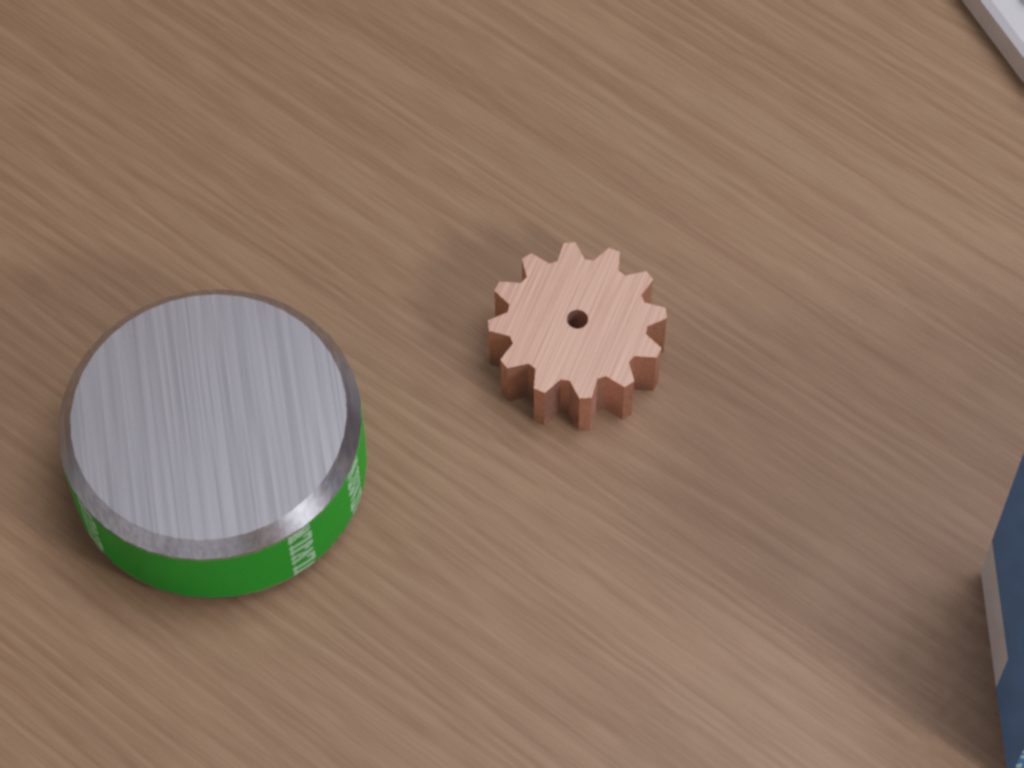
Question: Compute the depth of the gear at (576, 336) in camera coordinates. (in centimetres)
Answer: 78 cm

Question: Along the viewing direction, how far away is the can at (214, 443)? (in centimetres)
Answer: 75 cm

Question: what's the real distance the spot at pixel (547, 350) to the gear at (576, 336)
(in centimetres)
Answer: 1 cm

